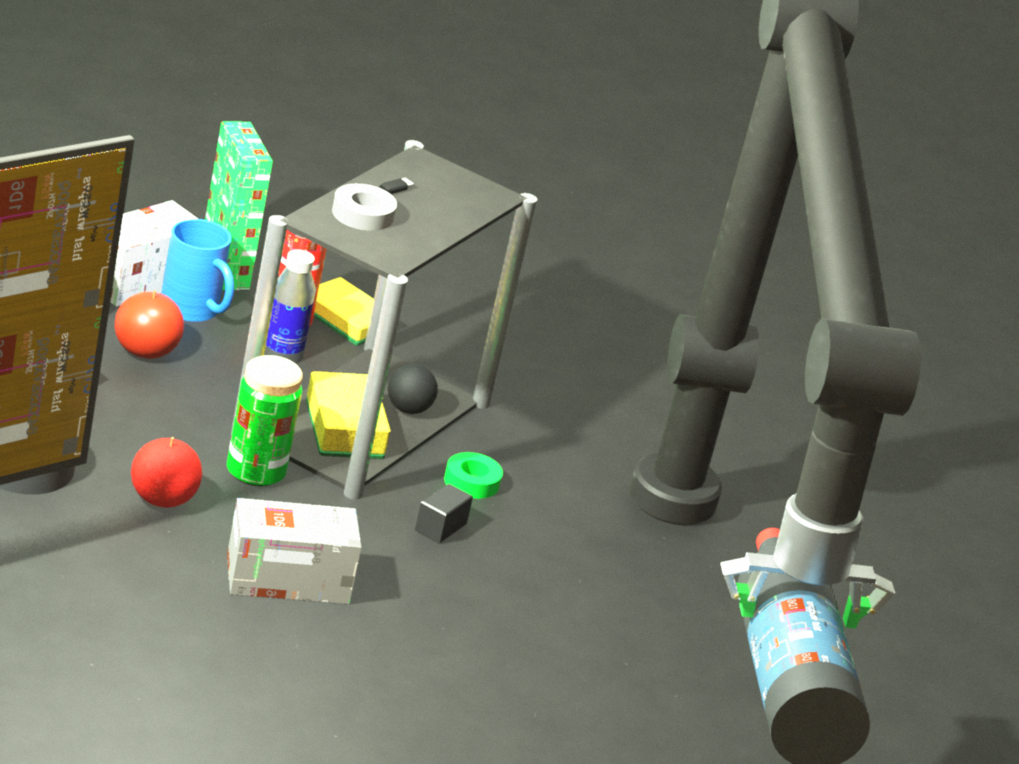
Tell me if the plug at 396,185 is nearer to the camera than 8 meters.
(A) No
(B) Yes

B

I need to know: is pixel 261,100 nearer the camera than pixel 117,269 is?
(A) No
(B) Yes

A

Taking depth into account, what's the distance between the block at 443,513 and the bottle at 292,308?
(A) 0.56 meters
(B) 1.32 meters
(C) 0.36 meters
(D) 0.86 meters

C

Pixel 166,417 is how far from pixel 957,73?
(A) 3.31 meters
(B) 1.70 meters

B

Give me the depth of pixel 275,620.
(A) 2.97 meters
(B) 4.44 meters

A

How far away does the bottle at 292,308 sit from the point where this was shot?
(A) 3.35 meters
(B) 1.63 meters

A

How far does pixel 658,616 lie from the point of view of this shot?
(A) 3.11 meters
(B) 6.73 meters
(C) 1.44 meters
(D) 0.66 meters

A

